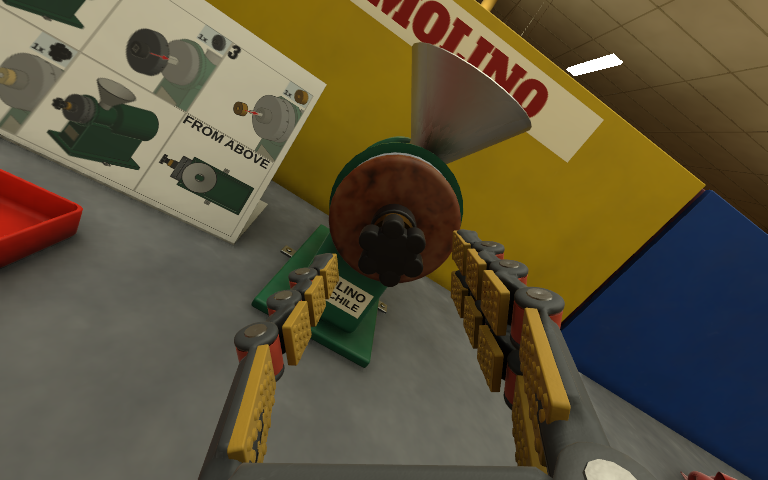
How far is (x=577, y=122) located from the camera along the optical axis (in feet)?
2.177

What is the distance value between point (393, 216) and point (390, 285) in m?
0.050

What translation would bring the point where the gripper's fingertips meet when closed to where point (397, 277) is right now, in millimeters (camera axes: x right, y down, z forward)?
(4, 5, 47)

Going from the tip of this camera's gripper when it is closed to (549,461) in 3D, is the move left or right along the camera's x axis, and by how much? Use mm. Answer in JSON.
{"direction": "right", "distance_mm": 26}

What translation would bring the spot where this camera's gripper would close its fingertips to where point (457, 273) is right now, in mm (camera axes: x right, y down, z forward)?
(38, -2, 10)

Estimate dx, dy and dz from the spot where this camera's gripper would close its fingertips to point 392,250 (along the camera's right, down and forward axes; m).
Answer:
(0.000, -0.014, 0.040)

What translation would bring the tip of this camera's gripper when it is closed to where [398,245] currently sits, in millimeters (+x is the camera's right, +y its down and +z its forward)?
(4, -18, 38)

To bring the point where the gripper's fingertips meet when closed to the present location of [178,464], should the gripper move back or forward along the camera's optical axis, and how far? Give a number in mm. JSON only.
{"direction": "forward", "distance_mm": 45}

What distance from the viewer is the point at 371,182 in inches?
10.39

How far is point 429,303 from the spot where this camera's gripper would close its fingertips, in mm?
536

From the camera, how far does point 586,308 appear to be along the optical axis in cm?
81.9

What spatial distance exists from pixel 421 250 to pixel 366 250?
0.038 metres

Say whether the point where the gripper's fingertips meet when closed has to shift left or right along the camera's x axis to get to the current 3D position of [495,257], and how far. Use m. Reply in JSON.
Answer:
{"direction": "right", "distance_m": 0.045}

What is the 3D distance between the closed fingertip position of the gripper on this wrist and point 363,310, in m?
0.229

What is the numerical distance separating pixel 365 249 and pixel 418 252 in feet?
0.122

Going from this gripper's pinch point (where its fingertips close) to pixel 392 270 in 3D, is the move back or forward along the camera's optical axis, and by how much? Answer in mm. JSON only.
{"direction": "forward", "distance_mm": 45}

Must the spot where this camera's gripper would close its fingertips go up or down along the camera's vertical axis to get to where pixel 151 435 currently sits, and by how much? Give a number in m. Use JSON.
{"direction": "down", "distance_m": 0.121}

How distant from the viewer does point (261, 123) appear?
0.462 metres

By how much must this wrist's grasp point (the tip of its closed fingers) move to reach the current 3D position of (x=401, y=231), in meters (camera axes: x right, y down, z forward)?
(0.006, -0.028, 0.035)

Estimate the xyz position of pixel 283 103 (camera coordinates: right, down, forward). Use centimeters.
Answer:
(-16.0, -21.8, 47.4)
